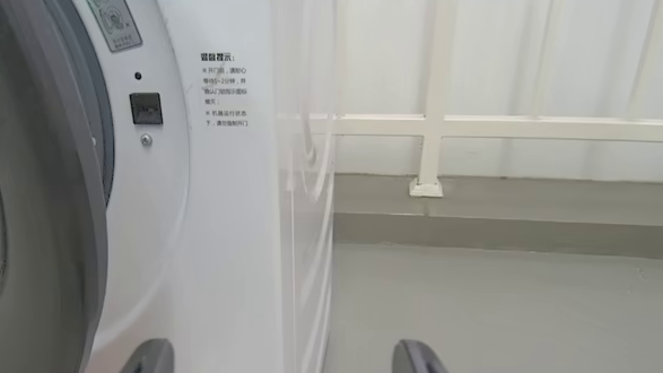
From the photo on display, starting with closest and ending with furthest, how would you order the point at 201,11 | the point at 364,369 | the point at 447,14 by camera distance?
the point at 201,11 → the point at 364,369 → the point at 447,14

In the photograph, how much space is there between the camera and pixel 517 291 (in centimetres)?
111.5

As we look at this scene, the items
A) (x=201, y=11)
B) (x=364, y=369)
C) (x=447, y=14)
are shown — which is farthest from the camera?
(x=447, y=14)

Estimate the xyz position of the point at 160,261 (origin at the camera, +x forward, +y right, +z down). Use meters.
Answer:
(0.437, -0.140, 0.059)

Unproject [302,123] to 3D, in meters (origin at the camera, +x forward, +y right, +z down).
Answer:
(0.494, -0.028, -0.052)

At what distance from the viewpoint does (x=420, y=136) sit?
1336mm

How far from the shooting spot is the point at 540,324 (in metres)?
1.002

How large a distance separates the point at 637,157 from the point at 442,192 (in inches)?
18.04

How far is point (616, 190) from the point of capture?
1.394 meters

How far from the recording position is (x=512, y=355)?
0.913 meters

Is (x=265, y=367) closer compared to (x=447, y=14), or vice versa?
(x=265, y=367)

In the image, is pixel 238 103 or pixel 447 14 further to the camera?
pixel 447 14

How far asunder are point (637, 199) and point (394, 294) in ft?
2.066

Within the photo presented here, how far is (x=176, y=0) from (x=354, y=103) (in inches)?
40.55

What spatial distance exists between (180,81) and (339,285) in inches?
31.49

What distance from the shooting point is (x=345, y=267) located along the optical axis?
1212 mm

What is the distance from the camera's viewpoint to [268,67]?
0.371 metres

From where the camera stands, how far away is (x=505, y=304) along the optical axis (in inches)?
41.85

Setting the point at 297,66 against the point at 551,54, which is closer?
the point at 297,66

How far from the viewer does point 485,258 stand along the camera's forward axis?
4.124 ft

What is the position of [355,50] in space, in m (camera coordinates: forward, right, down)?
(1.346, 0.044, -0.295)

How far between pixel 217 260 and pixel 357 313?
0.645m

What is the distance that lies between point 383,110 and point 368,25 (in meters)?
0.184
